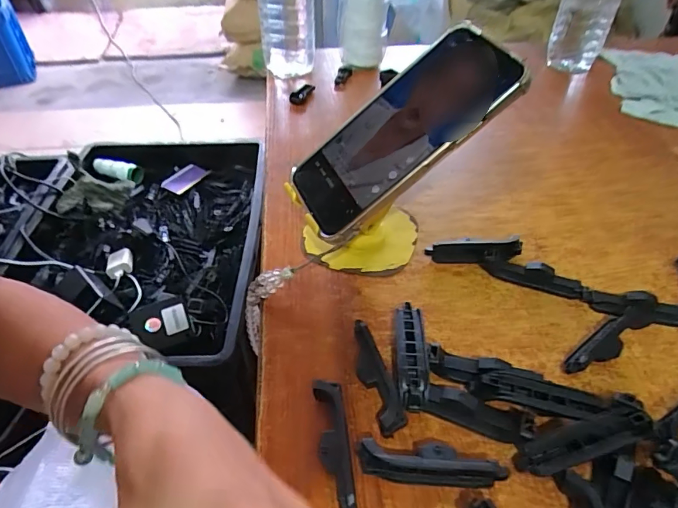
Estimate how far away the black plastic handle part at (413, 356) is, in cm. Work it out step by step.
Opposite edges: (409, 302), (409, 409)
Actual size parallel to the image plane ≈ 6.8 cm
Size in pixels = 409 - 302 = 107 px
Focal length ≈ 450 px
Depth = focal length × actual size / size in pixels = 450 × 6.8 / 107 = 28.6 cm
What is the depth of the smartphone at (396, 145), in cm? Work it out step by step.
Opposite edges: (308, 212), (504, 49)
Actual size parallel to the image plane ≈ 17.6 cm
Size in pixels = √((504 - 308)² + (212 - 49)²) = 255 px
Depth = focal length × actual size / size in pixels = 450 × 17.6 / 255 = 31.1 cm
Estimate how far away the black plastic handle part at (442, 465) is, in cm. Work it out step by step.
Opposite edges: (359, 459), (508, 469)
Actual size parallel to the image plane ≈ 7.9 cm
Size in pixels = √((508 - 359)² + (469 - 459)²) = 149 px
Depth = focal length × actual size / size in pixels = 450 × 7.9 / 149 = 23.9 cm
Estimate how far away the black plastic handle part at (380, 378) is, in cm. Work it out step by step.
Opposite edges: (354, 321), (400, 429)
Actual size parallel to the image plane ≈ 7.1 cm
Size in pixels = √((400 - 354)² + (429 - 321)²) = 117 px
Depth = focal length × actual size / size in pixels = 450 × 7.1 / 117 = 27.3 cm
